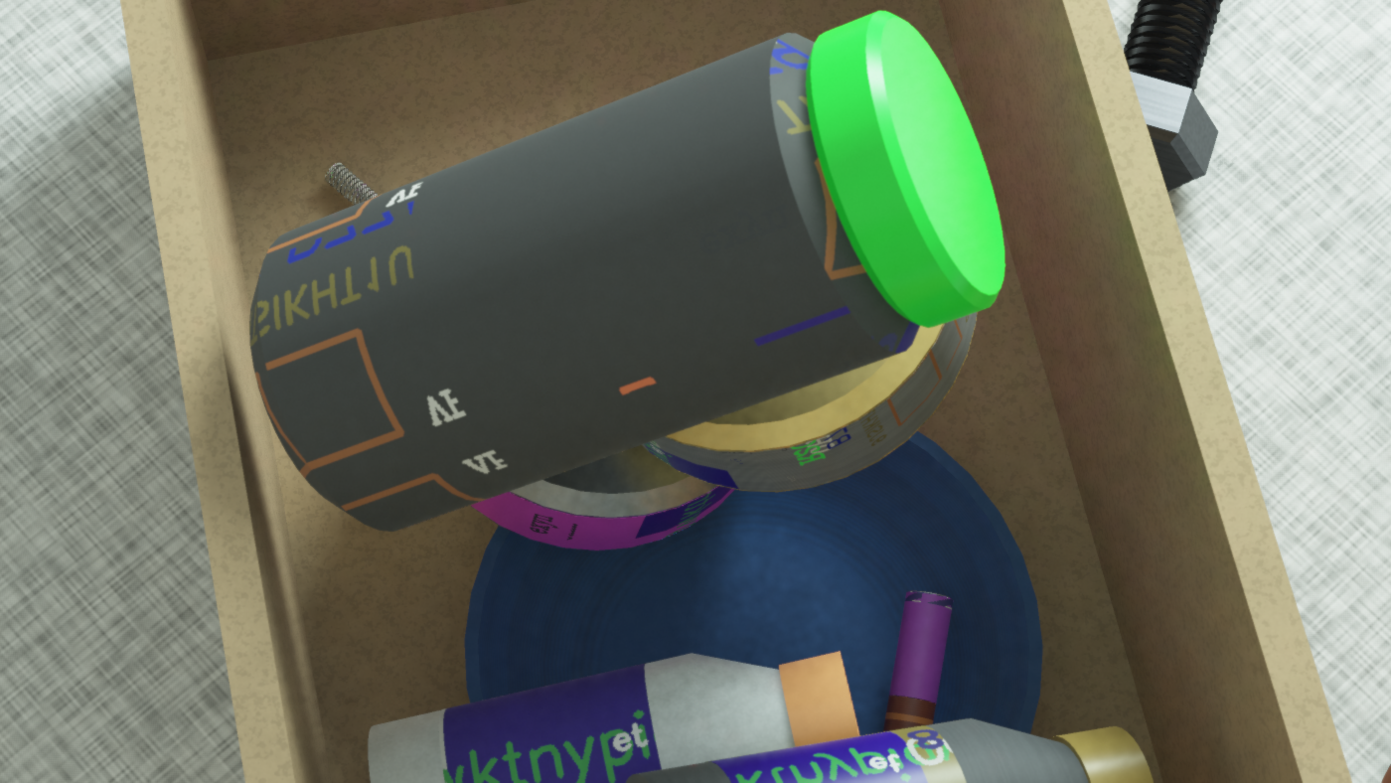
**Question:** So how far is pixel (433, 300) from the jar at pixel (627, 274)?
**Answer:** Straight line: 3.9 cm.

**Question:** Of pixel (426, 181) and pixel (1288, 543), which one is farther from the camera?
**Answer:** Pixel (1288, 543).

**Question:** how much further is pixel (1003, 297) than pixel (351, 502) from the cam
**Answer:** 14.9 cm farther.

**Question:** Pixel (1068, 634) closer than pixel (433, 300)? Answer yes or no.
**Answer:** No.

**Question:** Need depth of the jar at pixel (627, 274) from the camera.
**Answer:** 56.1 cm or so.

**Question:** I want to know how far pixel (945, 255) is from the camera.
**Answer:** 55.2 cm or so.

